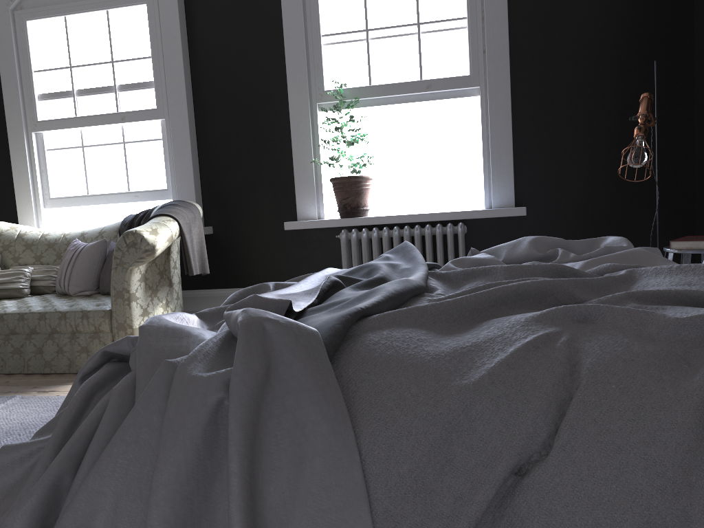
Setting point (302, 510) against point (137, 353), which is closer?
point (302, 510)

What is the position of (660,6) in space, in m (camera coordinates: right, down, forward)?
(2.39, -2.09, 4.72)

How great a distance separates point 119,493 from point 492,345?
0.81 metres

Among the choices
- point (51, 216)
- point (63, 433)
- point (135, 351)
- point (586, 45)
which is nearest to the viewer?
point (63, 433)

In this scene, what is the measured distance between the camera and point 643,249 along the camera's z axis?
2.11 m

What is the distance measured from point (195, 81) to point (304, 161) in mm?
1292

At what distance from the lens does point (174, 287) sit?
4.61 meters

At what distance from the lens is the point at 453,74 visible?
4985 millimetres

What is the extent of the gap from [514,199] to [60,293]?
148 inches

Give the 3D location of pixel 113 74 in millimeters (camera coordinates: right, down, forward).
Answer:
(-2166, -1833, 5543)

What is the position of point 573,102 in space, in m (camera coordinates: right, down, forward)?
(1.78, -1.40, 4.92)

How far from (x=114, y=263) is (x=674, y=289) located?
3443 millimetres

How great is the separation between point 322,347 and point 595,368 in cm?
55

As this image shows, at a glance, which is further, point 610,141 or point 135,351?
point 610,141

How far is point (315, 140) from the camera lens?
5.24 m

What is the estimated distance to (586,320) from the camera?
140cm

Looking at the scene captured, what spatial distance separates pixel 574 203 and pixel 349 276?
3.43 metres

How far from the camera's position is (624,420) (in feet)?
3.66

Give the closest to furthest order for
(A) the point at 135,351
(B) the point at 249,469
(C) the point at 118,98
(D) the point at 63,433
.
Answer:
1. (B) the point at 249,469
2. (D) the point at 63,433
3. (A) the point at 135,351
4. (C) the point at 118,98

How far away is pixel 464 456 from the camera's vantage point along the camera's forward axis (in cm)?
116

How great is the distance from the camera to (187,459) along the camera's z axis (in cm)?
114

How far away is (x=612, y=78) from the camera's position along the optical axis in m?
4.84

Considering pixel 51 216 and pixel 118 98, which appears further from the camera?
pixel 51 216
